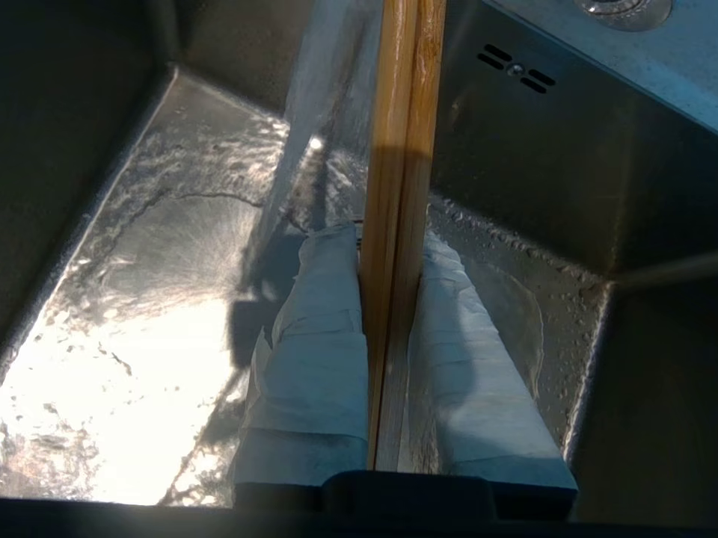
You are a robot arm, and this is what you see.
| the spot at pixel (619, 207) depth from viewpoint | 39.8 cm |
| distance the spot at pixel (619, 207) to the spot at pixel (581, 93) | 13.2 cm |
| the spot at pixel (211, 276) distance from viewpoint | 40.4 cm |
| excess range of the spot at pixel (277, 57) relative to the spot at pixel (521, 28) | 8.7 cm |
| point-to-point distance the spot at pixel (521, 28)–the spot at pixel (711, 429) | 31.4 cm |
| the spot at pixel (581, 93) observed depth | 30.5 cm |
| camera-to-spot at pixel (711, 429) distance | 36.1 cm |
